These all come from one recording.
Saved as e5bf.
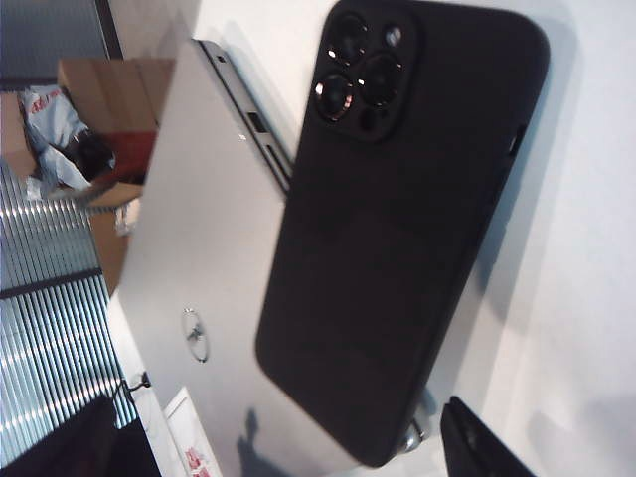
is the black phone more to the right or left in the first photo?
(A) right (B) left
A
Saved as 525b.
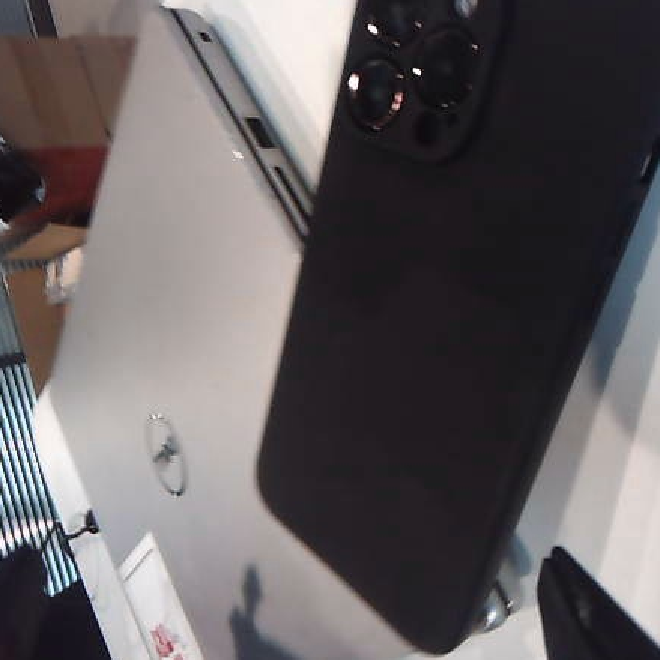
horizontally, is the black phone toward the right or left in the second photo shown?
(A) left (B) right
B
